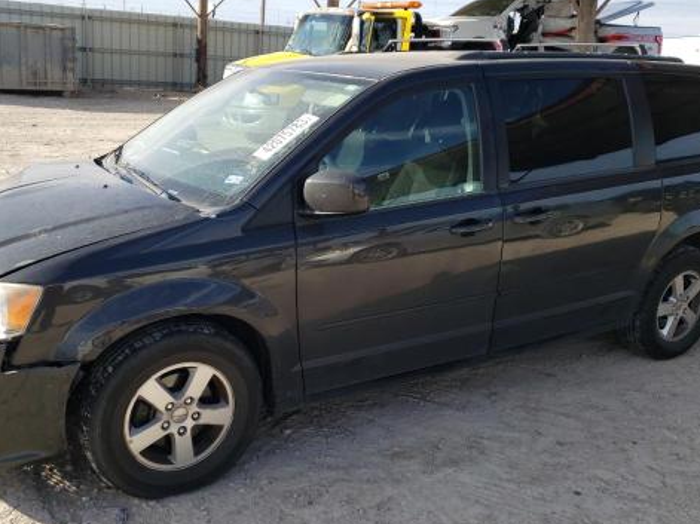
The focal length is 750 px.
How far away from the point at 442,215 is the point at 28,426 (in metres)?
1.91

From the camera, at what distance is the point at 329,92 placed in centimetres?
343

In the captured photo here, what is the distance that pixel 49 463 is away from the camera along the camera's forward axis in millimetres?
3148

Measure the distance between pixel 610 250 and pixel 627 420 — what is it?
90cm

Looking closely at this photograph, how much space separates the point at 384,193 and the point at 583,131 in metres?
1.34

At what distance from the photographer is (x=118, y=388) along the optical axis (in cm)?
275

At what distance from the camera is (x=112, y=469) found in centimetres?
283

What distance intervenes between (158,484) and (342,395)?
2.89 feet

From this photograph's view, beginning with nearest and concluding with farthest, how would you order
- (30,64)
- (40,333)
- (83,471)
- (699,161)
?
(40,333), (83,471), (699,161), (30,64)

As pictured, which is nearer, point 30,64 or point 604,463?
point 604,463

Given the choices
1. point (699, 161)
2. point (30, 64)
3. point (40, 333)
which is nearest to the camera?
point (40, 333)

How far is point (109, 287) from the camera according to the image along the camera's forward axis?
2696mm

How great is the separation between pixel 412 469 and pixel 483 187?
1.34 metres

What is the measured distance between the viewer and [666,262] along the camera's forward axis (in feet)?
14.6

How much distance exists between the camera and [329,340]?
3232mm

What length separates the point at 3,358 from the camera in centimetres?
259

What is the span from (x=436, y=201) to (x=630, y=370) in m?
1.91

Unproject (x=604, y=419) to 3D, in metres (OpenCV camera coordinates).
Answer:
(1.30, 0.81, 3.89)

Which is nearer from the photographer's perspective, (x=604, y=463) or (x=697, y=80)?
(x=604, y=463)

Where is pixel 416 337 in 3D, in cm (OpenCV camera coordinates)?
(31, 35, 347)

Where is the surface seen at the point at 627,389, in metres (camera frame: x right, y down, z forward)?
(1.55, 0.71, 4.25)

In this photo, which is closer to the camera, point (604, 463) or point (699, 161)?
point (604, 463)

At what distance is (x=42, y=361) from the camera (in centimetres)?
264
